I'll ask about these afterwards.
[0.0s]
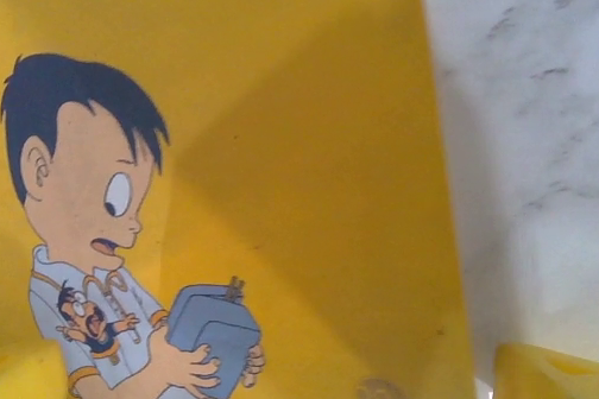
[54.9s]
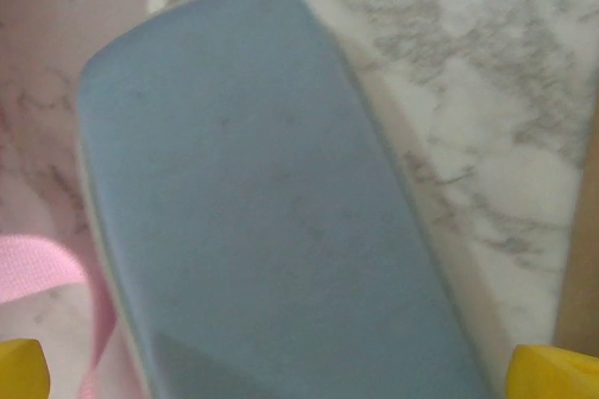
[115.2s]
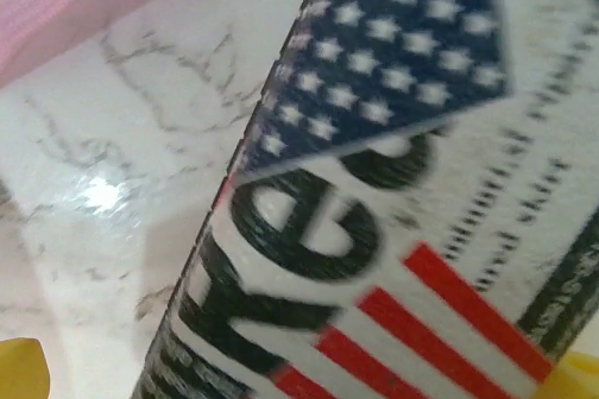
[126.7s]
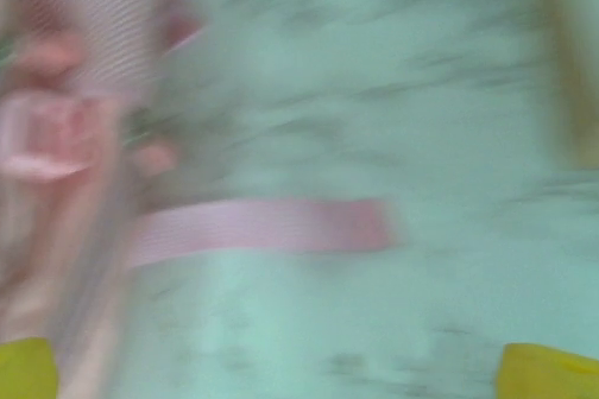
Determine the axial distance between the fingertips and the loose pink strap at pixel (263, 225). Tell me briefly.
141 millimetres or so.
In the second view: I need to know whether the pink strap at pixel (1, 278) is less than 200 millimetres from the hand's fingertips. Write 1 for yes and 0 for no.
1
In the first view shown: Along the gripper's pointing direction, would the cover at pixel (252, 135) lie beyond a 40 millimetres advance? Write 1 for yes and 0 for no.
0
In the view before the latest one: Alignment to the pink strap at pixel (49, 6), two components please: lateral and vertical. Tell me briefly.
I'd say 51 millimetres to the left and 65 millimetres up.
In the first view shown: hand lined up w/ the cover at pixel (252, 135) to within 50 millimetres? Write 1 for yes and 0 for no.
1
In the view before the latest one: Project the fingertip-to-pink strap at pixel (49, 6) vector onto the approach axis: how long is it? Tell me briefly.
Approximately 40 millimetres.
